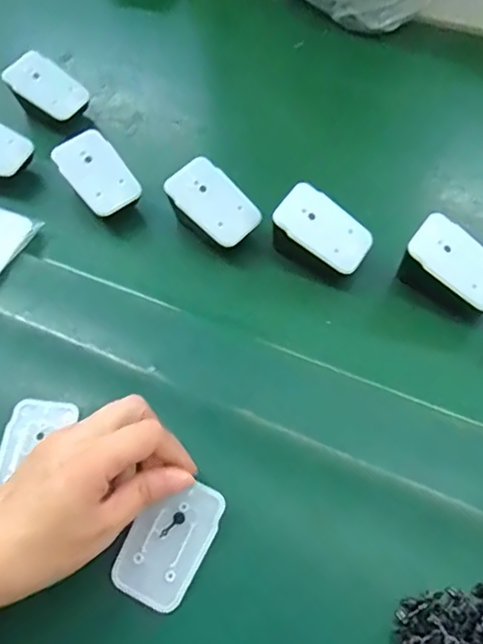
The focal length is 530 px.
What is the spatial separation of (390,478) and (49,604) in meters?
0.21

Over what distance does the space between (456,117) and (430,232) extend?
47.0cm

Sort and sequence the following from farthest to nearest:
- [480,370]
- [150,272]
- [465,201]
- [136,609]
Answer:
1. [465,201]
2. [150,272]
3. [480,370]
4. [136,609]

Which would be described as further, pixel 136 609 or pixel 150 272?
pixel 150 272

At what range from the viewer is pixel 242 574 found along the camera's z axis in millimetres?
303

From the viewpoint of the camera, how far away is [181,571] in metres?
0.30

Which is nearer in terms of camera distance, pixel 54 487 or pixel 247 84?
pixel 54 487

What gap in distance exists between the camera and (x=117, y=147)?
0.46 metres

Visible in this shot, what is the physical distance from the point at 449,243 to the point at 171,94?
45.8 centimetres

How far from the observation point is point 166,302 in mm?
407

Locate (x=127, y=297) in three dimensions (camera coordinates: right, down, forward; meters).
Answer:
(-0.088, -0.018, 0.406)

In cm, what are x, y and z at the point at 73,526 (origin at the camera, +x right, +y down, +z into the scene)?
(-8.2, 10.0, 26.0)

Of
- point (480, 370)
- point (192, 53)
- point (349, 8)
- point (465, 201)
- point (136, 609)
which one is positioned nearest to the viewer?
point (136, 609)

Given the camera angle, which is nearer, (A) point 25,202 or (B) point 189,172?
(B) point 189,172

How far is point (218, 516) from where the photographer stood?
12.31 inches

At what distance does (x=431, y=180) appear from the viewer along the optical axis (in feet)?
2.62

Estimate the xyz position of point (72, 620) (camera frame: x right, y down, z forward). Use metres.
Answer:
(-0.092, 0.163, 0.291)

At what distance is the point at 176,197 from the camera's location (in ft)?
1.26

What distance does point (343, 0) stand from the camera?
48.5cm

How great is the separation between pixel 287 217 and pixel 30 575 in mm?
263

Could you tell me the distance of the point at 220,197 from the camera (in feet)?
1.28

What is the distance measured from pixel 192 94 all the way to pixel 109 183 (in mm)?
338

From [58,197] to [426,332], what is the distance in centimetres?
30.9
